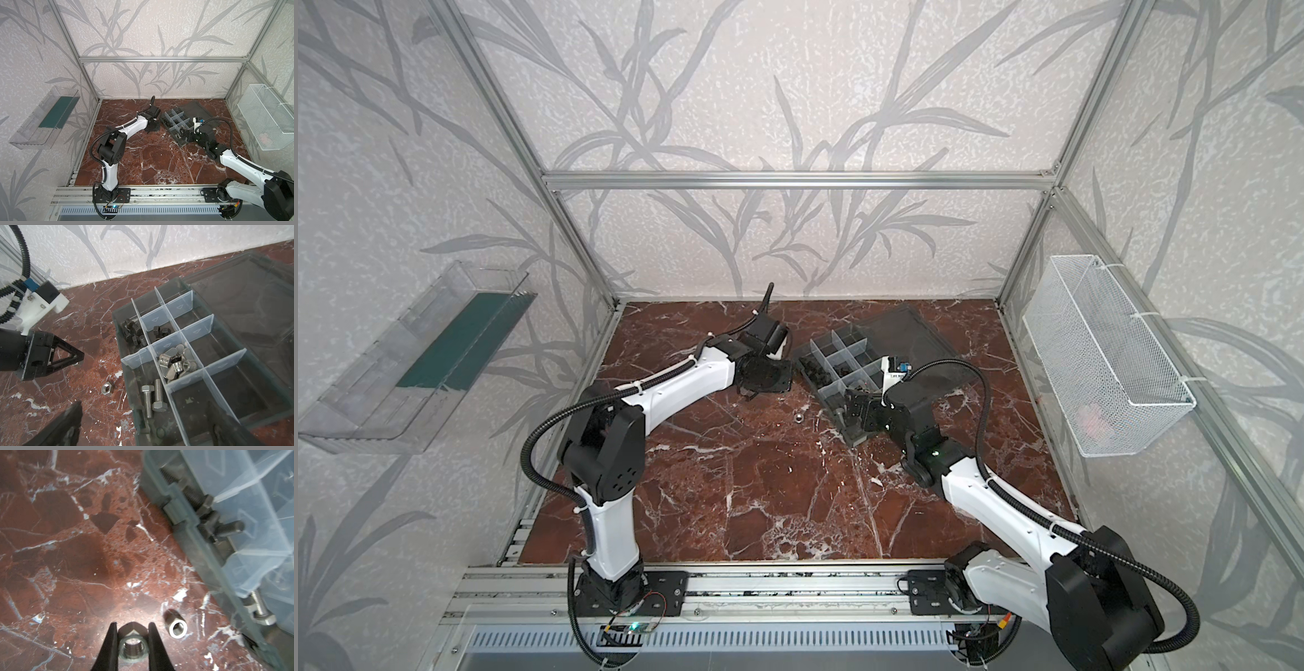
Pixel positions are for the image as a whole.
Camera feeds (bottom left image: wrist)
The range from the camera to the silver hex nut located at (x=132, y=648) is 0.091 m.
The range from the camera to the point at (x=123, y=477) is 0.141 m.
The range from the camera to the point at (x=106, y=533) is 0.141 m.
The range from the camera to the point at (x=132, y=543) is 0.150 m.
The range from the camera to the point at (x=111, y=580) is 0.147 m.
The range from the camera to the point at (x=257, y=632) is 0.142 m.
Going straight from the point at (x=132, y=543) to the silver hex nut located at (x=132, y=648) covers 0.100 m.
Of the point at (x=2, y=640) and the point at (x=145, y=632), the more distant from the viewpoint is the point at (x=2, y=640).
